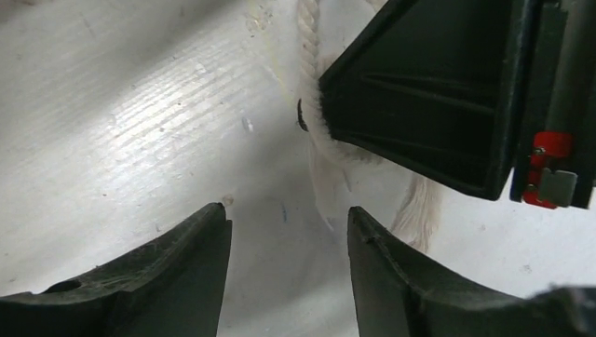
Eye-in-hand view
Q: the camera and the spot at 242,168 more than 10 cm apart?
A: yes
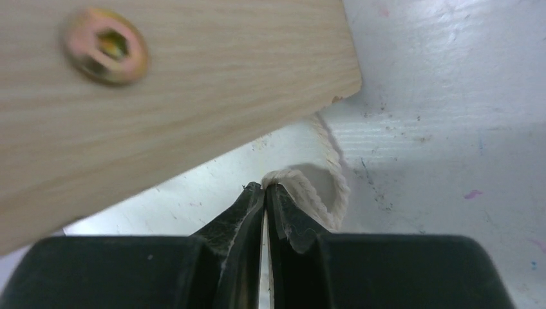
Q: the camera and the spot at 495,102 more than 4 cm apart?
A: yes
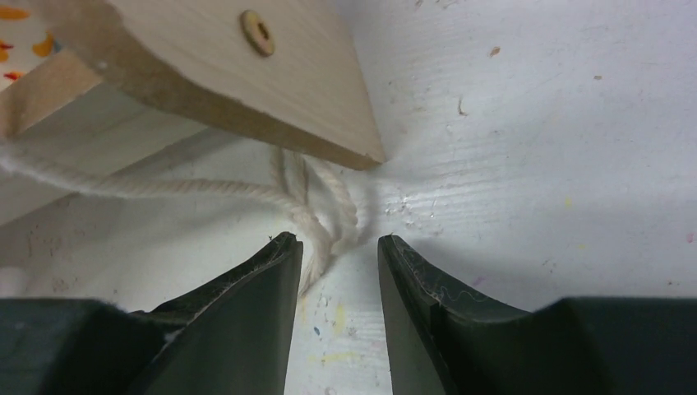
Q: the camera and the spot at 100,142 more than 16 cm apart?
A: no
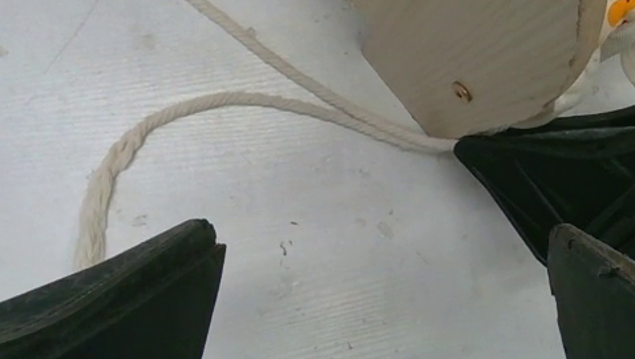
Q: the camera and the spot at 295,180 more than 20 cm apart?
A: yes
